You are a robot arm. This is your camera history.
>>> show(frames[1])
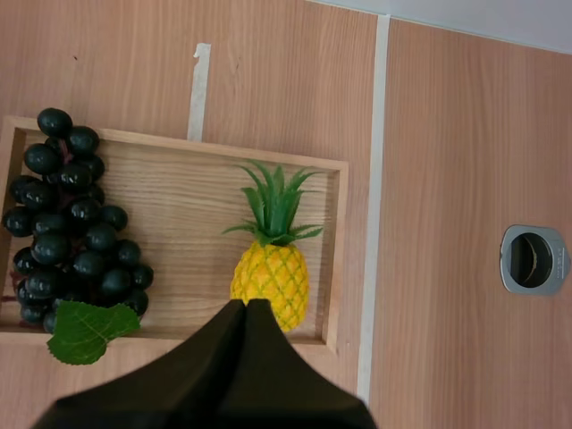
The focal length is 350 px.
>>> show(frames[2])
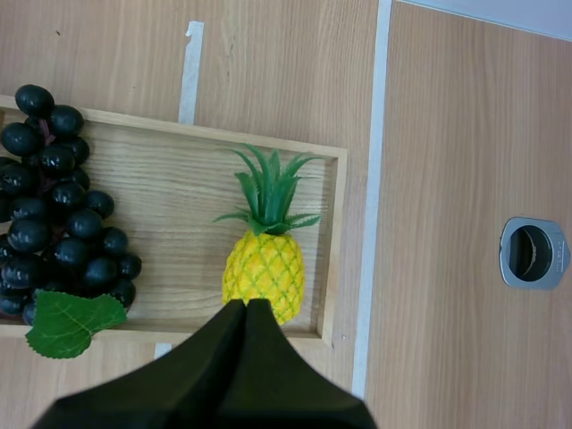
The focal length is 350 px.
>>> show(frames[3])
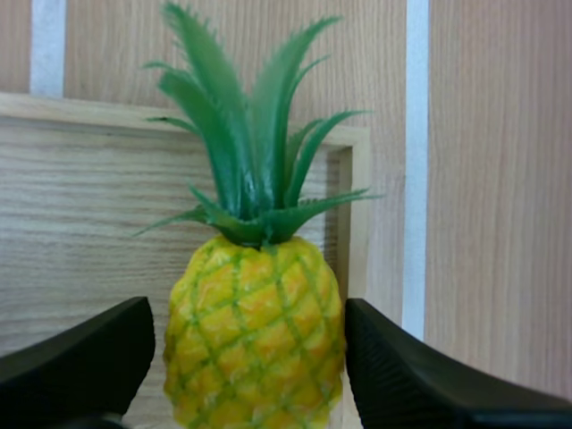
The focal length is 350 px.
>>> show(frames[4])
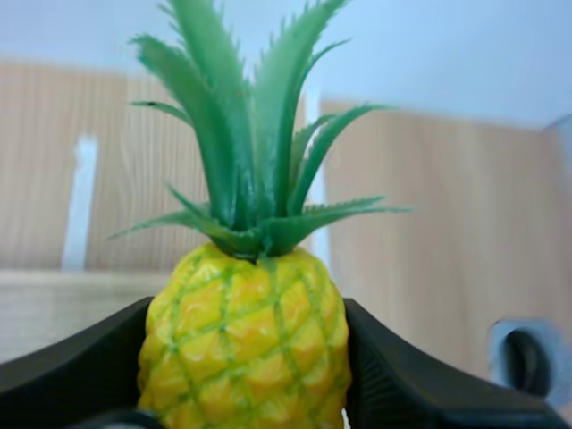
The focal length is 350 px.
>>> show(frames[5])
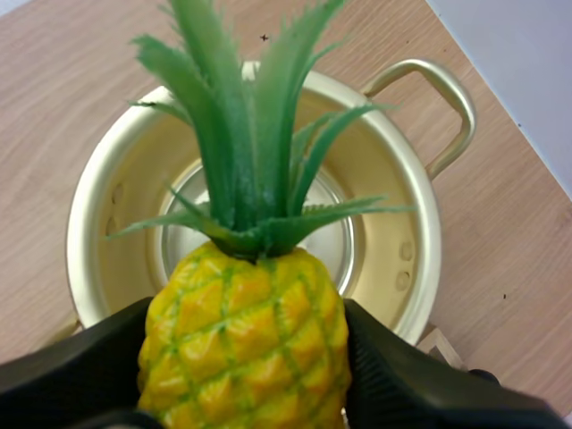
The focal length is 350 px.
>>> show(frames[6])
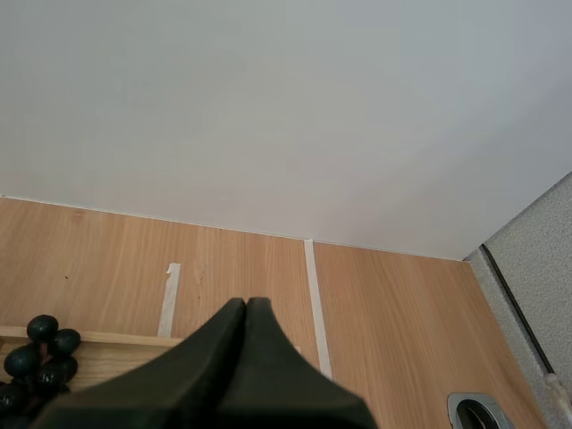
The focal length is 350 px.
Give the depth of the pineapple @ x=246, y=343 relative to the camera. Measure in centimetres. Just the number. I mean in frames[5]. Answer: 7.7
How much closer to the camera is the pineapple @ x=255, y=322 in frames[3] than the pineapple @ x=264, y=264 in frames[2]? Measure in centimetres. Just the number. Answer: 13.3
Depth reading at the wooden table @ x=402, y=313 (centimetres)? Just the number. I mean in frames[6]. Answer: 43.4
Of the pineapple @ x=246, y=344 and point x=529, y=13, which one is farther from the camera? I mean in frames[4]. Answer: point x=529, y=13
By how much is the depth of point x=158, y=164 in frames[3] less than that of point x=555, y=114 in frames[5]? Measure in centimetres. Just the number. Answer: 10.3
